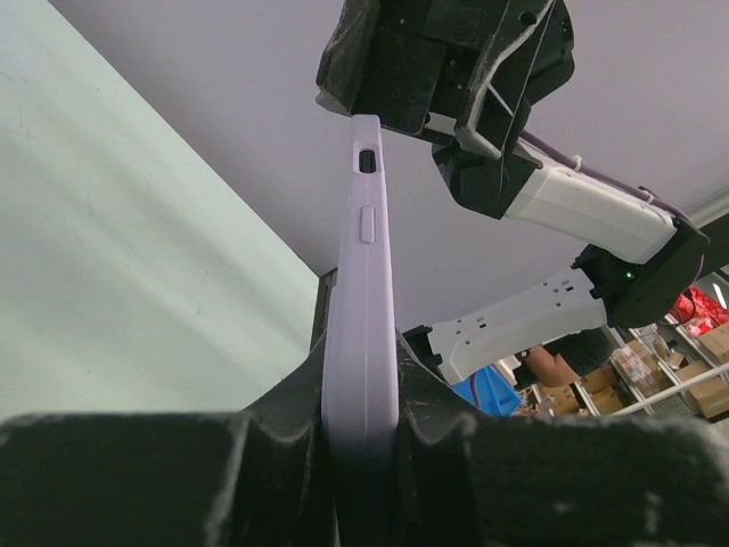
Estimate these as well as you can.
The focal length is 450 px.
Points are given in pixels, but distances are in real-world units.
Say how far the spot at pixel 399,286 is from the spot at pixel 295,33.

18.1 in

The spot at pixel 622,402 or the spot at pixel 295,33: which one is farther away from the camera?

the spot at pixel 622,402

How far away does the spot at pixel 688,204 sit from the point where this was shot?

30.5 in

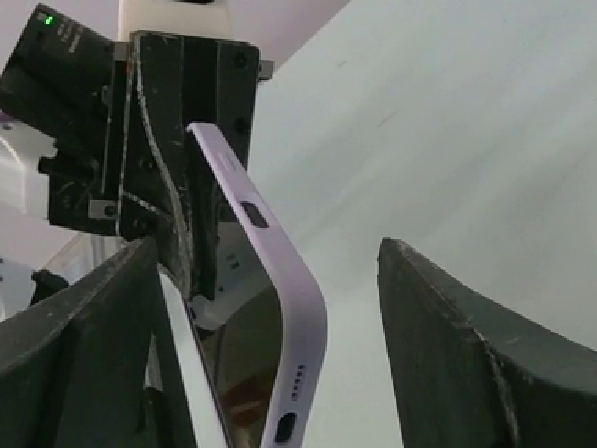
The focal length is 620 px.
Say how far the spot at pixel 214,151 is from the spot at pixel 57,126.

6.3 in

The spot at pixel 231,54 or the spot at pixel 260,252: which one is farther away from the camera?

the spot at pixel 231,54

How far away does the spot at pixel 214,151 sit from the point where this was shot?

9.2 in

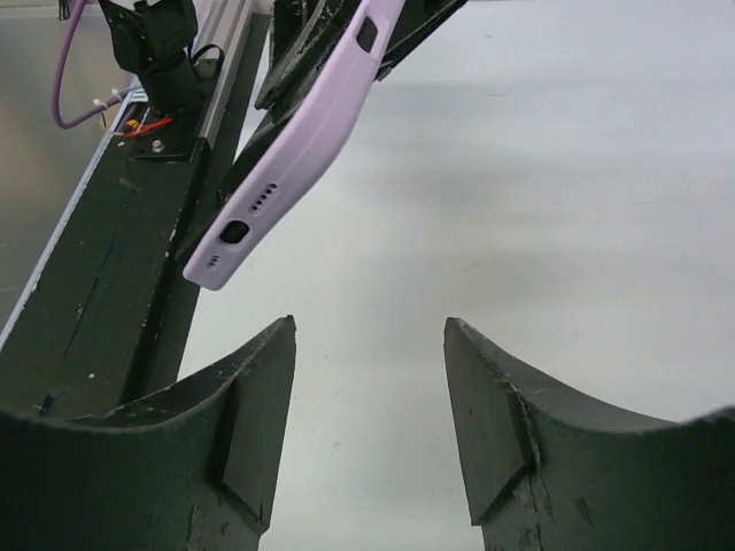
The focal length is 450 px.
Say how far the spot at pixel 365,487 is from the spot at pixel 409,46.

11.1 in

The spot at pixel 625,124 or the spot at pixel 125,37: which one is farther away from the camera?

the spot at pixel 625,124

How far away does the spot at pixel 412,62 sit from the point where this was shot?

24.6 in

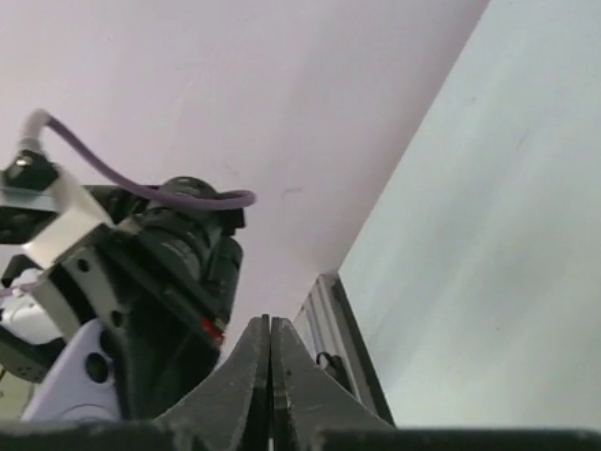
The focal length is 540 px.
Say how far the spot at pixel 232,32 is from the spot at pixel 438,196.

14.5 in

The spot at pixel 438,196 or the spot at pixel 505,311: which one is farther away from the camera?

the spot at pixel 438,196

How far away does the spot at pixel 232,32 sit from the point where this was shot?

30.3 in

